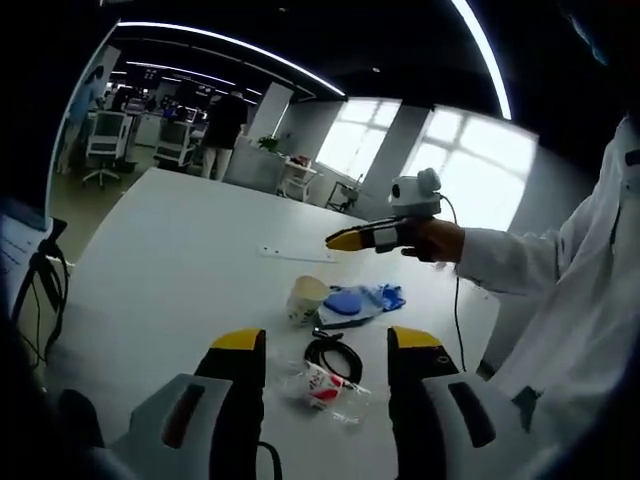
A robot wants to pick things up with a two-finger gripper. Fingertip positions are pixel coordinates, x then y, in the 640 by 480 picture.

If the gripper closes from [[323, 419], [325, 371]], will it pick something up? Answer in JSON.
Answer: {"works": true}

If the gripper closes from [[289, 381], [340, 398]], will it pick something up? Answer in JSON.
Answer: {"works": true}

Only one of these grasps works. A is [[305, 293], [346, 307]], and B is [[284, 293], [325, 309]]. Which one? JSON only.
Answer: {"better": "B", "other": "finger_hits_object"}

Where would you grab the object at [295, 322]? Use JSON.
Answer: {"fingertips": [[284, 290], [326, 311]]}

